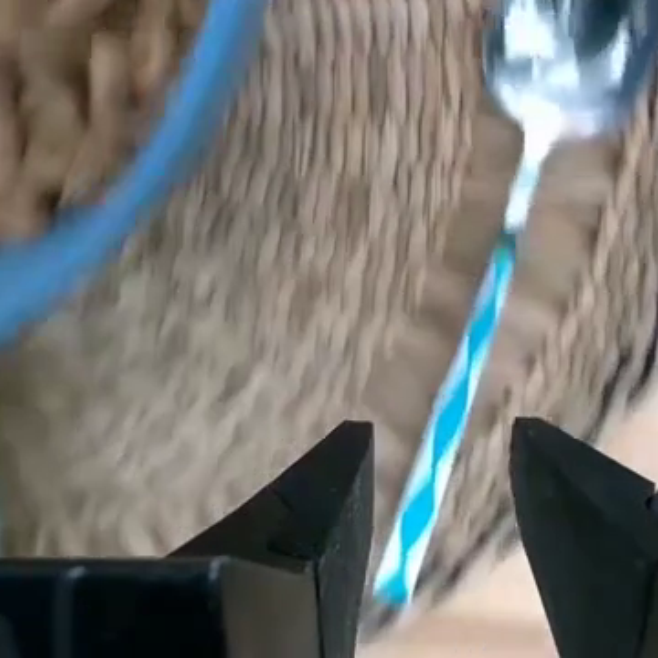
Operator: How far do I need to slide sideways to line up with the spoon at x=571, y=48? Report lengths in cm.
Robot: 2.9 centimetres to the right to line up with the spoon at x=571, y=48.
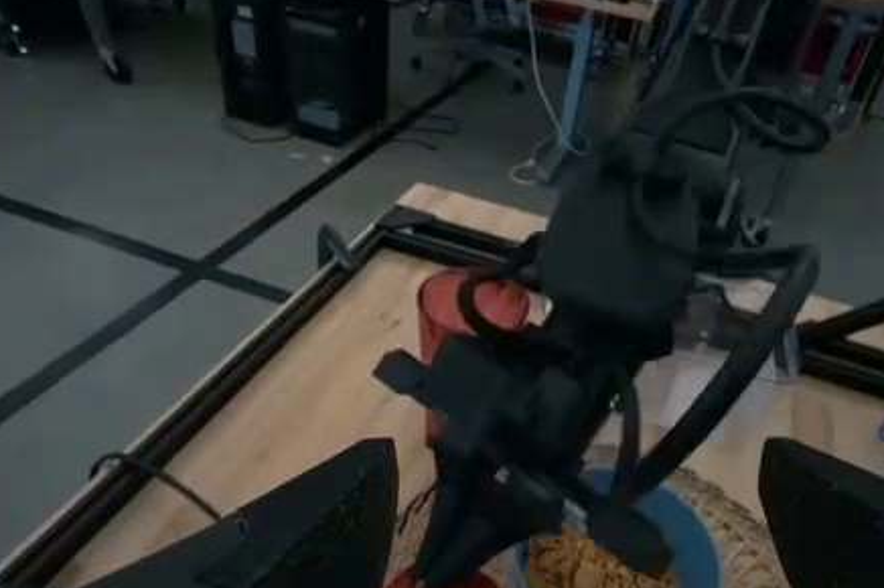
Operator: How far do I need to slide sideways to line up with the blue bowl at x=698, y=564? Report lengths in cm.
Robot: 11.1 centimetres to the right to line up with the blue bowl at x=698, y=564.
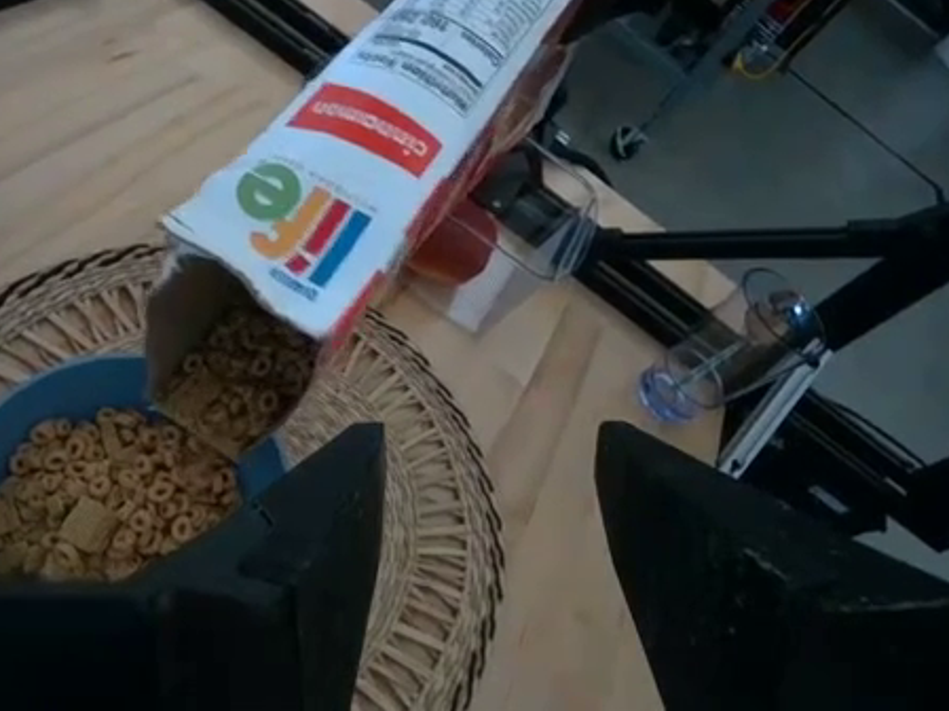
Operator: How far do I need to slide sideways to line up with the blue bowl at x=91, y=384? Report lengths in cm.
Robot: 19.0 centimetres to the left to line up with the blue bowl at x=91, y=384.
